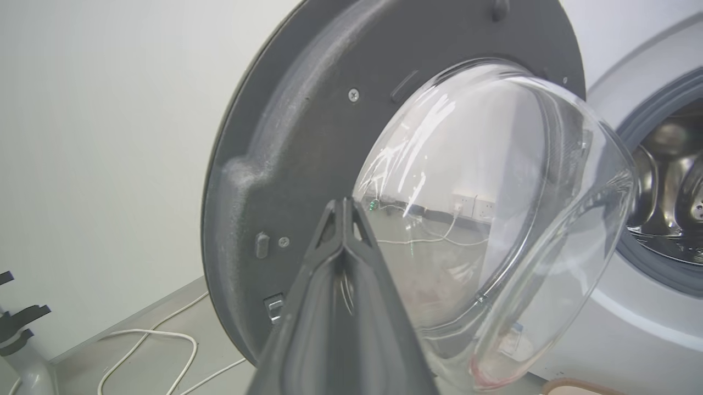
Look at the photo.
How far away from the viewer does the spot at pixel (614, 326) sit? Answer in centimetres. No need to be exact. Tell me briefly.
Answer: 43 cm.
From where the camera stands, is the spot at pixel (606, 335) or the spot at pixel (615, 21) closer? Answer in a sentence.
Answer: It looks like the spot at pixel (615, 21) is nearer.
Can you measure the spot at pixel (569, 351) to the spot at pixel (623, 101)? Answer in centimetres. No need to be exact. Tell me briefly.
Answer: 45 cm or so.
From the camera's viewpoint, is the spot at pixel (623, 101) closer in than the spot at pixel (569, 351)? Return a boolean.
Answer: True
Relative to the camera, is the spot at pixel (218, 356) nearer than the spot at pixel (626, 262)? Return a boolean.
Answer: False
